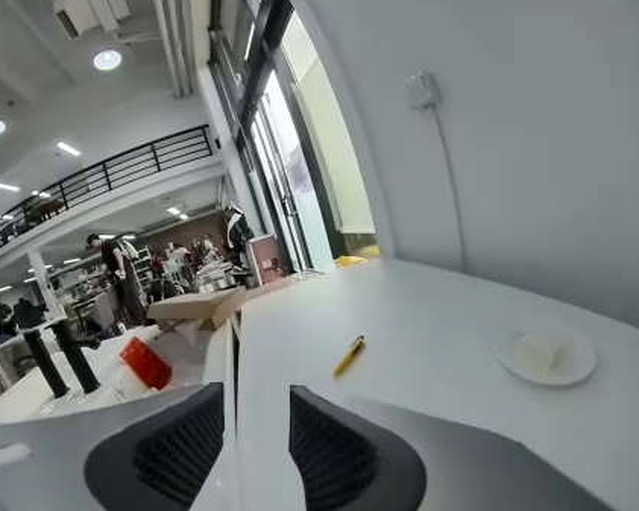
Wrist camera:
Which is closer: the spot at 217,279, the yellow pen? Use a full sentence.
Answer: Comparing the spot at 217,279 with the yellow pen, the nearer to the camera is the yellow pen.
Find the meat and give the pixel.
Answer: I can't see the meat here.
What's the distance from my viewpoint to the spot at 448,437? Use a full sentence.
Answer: The spot at 448,437 has a depth from the camera of 18.5 cm.
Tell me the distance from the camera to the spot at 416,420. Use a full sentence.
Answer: Along the camera's viewing axis, the spot at 416,420 is 21.4 cm out.
